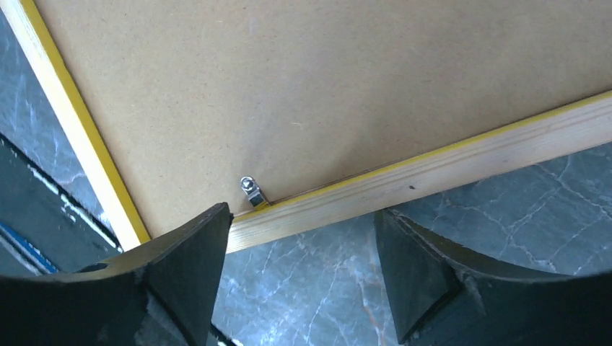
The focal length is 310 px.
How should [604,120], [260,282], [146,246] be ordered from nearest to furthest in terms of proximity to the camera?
[146,246], [604,120], [260,282]

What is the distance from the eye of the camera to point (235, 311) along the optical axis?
0.636ft

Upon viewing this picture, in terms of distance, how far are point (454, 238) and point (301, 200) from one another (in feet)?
0.246

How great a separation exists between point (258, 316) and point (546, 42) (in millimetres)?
197

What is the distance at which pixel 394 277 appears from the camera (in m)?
0.116

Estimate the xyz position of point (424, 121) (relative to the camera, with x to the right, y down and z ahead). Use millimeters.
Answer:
(54, -23, 139)

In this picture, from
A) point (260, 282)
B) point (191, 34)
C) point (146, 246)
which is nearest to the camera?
point (146, 246)

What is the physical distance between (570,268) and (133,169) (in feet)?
0.758

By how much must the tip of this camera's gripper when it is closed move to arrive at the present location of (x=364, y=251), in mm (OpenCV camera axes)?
(32, 23, 11)

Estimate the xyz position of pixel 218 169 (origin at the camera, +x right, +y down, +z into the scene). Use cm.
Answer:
(-4.8, -0.3, 17.3)

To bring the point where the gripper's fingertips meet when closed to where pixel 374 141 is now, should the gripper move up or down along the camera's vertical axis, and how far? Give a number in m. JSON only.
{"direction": "up", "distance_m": 0.032}

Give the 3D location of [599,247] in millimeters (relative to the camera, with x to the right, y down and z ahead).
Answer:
(124, 31, 130)

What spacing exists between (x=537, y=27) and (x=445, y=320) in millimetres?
117

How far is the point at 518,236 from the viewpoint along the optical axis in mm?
138

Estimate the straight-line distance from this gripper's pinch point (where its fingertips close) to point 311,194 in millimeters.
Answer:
11

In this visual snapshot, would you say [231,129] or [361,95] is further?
[231,129]

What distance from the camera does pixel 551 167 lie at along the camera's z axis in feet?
0.423

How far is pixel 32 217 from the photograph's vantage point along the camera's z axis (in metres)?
0.228

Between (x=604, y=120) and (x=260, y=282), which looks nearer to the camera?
(x=604, y=120)

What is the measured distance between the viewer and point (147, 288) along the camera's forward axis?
71mm

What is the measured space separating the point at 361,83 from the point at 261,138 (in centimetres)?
5.7

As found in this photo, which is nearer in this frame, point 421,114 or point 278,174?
point 421,114

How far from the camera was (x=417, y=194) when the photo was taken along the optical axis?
5.55 inches

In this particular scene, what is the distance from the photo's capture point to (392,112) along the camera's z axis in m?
0.142

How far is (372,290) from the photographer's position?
164mm

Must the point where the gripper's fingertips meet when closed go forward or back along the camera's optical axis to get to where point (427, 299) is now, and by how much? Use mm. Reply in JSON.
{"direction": "back", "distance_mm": 65}

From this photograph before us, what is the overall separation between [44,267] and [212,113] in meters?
0.192
